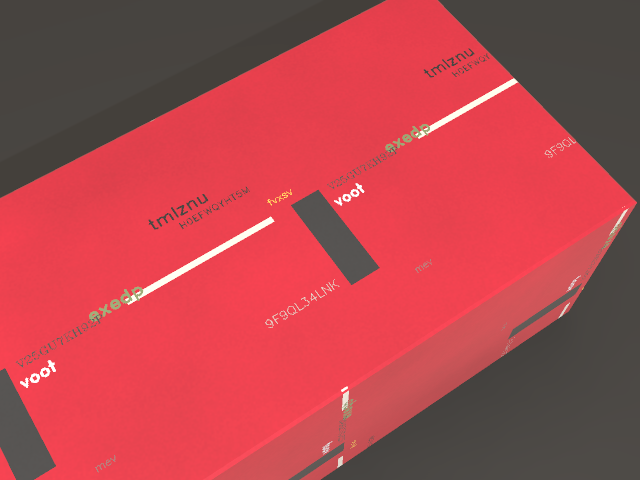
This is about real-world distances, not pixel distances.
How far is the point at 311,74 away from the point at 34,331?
97 mm

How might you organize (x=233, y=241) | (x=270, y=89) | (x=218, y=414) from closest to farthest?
1. (x=218, y=414)
2. (x=233, y=241)
3. (x=270, y=89)

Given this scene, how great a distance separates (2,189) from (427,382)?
161 millimetres

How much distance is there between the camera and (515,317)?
0.760ft

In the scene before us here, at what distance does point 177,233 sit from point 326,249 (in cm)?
3.6

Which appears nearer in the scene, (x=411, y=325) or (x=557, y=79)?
(x=411, y=325)

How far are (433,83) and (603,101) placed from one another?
0.110m

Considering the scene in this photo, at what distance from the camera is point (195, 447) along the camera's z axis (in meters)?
0.182

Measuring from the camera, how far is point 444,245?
0.205m

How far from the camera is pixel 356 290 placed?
0.655ft

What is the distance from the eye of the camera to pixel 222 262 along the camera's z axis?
203 millimetres

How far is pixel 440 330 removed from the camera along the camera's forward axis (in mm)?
196

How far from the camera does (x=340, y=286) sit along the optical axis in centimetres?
20.0

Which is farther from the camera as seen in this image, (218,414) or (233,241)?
(233,241)

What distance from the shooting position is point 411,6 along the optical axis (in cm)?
24.2

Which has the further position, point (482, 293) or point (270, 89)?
point (270, 89)

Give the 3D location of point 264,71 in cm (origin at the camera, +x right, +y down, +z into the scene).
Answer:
(-1.5, -4.5, 23.1)

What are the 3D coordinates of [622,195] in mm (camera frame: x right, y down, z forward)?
(75, -11, 212)

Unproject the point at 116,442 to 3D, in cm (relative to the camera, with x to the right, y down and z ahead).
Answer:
(-4.3, 4.3, 18.3)

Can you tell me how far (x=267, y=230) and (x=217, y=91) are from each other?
0.044 meters

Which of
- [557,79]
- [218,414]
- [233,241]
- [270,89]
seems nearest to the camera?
[218,414]

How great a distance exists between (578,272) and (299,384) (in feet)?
0.298

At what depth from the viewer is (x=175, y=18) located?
0.330m
